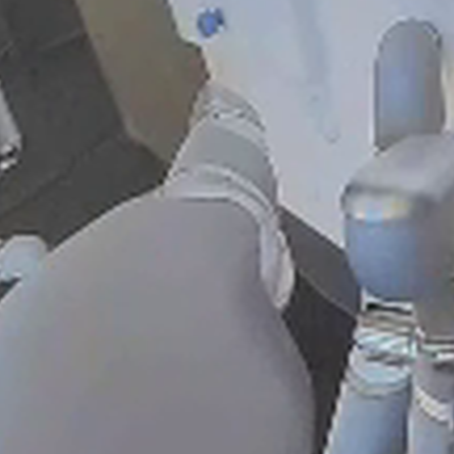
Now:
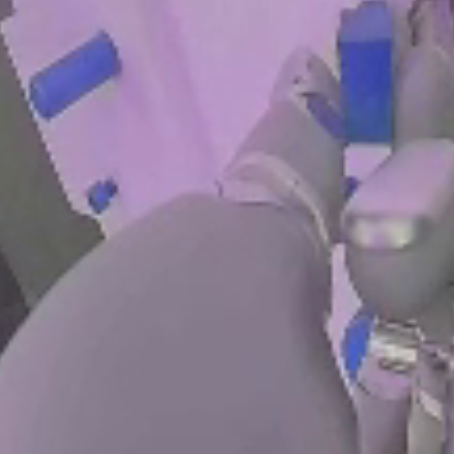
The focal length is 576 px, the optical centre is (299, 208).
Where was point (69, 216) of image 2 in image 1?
[176, 44]
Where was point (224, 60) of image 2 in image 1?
out of view
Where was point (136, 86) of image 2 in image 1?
out of view
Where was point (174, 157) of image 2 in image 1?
out of view
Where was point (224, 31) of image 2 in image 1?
out of view
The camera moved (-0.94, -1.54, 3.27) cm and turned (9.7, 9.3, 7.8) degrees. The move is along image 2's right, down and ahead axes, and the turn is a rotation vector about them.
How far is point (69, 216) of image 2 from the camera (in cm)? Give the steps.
Match in image 1: (176, 44)
Lens distortion: too large to triangulate
Depth ≈ 41.5 cm
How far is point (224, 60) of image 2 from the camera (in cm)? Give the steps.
Match in image 1: out of view, so can't triangulate
Depth ≈ 20.6 cm
